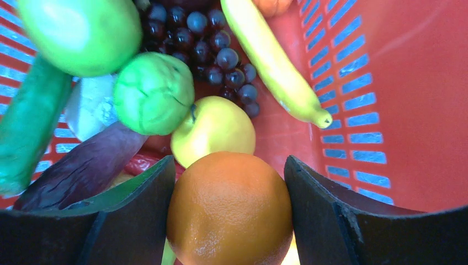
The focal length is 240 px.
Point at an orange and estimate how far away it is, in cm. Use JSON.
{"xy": [229, 210], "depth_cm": 10.5}
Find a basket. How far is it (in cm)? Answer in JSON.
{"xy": [397, 110], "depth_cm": 15.4}
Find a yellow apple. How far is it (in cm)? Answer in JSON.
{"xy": [215, 130], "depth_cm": 18.9}
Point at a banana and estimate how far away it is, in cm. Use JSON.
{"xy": [270, 61], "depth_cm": 23.7}
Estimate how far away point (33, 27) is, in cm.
15.2
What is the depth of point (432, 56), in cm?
12.7
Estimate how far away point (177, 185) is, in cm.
12.4
